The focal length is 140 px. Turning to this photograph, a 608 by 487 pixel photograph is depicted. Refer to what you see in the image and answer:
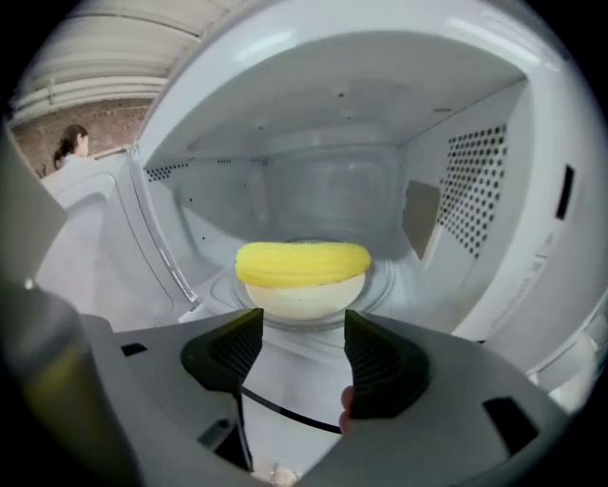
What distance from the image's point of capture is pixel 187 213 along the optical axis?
0.572ft

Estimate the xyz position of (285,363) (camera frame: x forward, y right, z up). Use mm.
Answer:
(130, -20, -135)

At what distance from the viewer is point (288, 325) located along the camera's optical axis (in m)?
0.142

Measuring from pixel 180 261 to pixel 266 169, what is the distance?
292mm

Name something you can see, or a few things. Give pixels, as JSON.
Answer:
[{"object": "white bowl", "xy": [307, 298]}, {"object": "yellow corn cob", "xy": [302, 262]}]

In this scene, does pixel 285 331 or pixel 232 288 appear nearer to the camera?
pixel 285 331

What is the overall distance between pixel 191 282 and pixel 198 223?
0.091 m

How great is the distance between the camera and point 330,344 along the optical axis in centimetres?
12.2

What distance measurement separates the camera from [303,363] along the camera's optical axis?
0.422 ft

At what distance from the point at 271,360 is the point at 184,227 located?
8.20 inches

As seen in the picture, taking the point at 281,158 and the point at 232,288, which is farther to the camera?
the point at 281,158

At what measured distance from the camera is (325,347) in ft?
0.398

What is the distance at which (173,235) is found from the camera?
0.152 m

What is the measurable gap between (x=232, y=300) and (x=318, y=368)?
0.443 ft

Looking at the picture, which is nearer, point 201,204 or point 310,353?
point 310,353

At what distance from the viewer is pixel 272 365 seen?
129 millimetres

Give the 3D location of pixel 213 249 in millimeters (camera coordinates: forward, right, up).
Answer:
(221, -154, -14)

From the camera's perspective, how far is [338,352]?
0.380 feet
